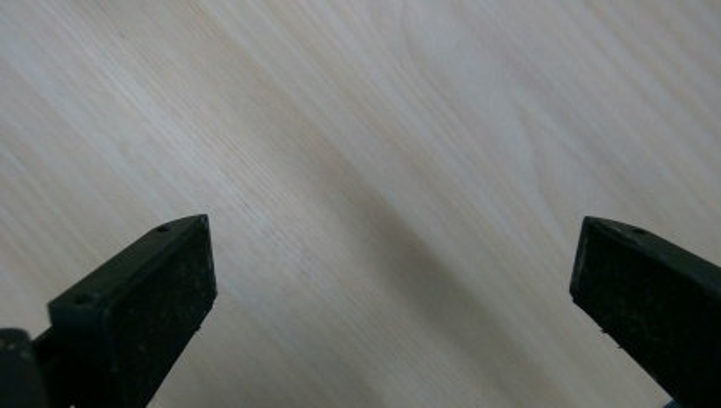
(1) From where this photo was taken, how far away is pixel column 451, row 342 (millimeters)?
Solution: ~169 mm
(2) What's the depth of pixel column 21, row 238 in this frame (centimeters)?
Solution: ~17.5 cm
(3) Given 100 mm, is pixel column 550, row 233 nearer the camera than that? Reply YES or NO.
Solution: NO
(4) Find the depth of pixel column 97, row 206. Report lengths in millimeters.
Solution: ~172 mm
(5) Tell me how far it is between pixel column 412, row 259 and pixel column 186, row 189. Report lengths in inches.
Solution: ~4.3 in
